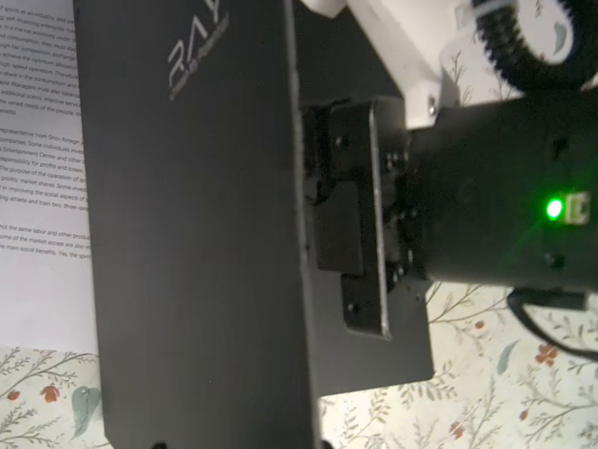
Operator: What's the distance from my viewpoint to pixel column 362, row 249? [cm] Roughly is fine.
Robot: 12 cm.
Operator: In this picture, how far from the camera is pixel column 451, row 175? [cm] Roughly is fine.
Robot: 13 cm.
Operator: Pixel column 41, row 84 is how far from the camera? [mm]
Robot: 259 mm.
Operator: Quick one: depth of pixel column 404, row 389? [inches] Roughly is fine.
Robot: 13 in.
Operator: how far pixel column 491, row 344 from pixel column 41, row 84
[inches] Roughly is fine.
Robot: 16 in.
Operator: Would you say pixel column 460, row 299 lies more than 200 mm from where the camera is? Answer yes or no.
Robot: Yes.
